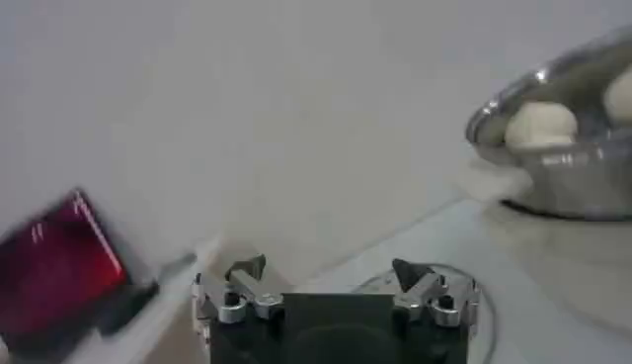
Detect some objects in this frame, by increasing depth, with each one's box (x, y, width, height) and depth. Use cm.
1. silver metal bowl: [466, 26, 166, 194], 24.7 cm
2. white round bun: [505, 102, 73, 46], 39.0 cm

